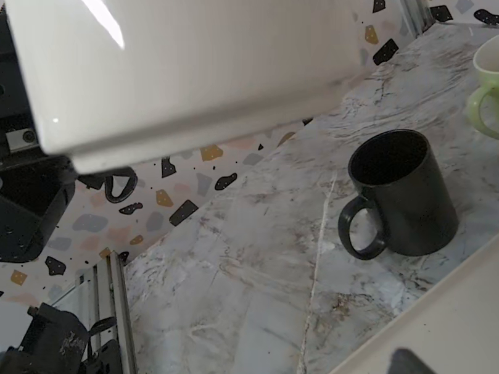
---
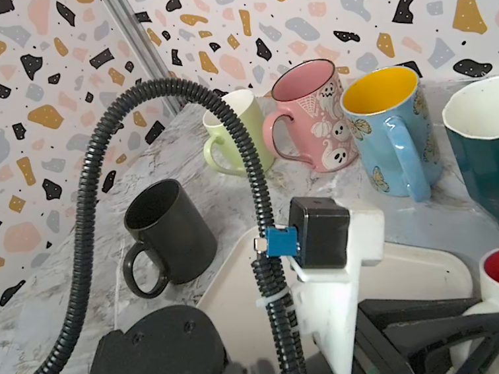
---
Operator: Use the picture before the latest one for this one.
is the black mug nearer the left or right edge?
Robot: right
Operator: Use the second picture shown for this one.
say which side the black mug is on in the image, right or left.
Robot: left
